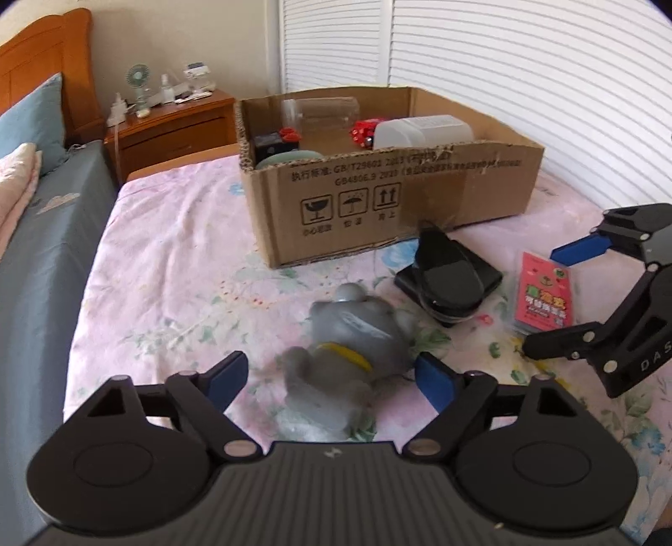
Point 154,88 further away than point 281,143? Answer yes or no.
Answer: Yes
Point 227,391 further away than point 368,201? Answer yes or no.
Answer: No
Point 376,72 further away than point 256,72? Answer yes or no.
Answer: No
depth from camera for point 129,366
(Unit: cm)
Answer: About 15.8cm
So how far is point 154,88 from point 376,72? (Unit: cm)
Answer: About 95.8cm
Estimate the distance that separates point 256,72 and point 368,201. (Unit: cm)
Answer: About 143.9cm
